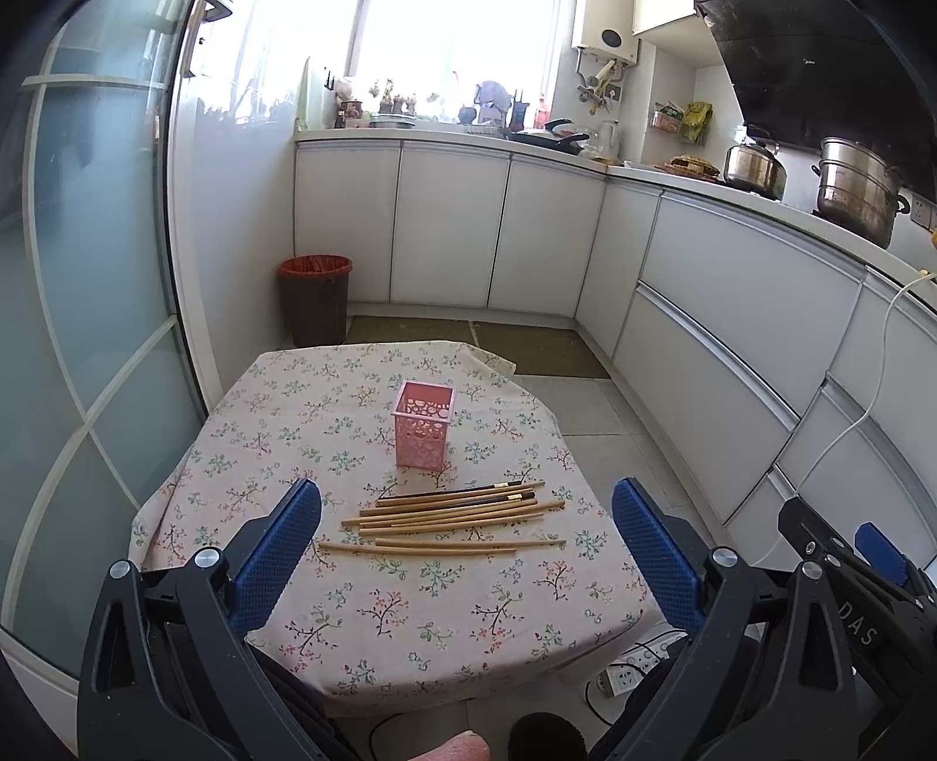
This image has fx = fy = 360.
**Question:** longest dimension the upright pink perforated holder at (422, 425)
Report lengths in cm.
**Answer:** About 12 cm.

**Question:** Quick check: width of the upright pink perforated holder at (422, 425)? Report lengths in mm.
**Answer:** Best guess: 71 mm.

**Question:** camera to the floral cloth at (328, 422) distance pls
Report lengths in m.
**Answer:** 0.56 m from the camera.

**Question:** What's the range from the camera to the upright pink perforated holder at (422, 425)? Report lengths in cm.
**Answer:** 46 cm.

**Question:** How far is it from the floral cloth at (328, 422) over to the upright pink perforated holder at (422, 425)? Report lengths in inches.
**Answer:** ~8 in

